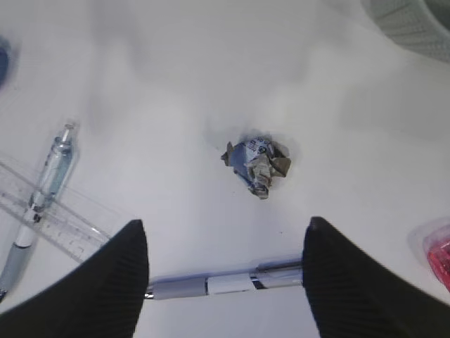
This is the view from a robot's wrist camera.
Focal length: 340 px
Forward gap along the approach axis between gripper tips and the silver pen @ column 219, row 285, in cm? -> Still 8.1 centimetres.
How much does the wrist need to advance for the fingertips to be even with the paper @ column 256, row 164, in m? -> 0.089 metres along the approach axis.
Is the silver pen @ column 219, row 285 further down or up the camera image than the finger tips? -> The silver pen @ column 219, row 285 is further down in the camera image.
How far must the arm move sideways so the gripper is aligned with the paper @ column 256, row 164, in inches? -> Looks like 0.9 inches to the right.
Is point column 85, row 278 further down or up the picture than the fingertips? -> In the picture, point column 85, row 278 appears further down.
